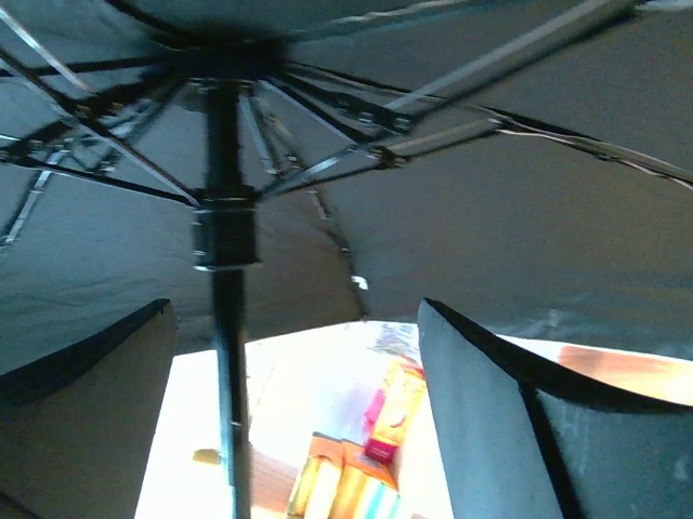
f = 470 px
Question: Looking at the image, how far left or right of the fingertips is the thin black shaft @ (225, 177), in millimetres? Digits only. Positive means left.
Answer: +16

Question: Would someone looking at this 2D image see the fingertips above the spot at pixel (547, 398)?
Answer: yes

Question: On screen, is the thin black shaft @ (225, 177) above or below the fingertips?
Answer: above

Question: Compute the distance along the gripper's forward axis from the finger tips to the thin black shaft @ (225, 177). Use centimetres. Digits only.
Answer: 3.0

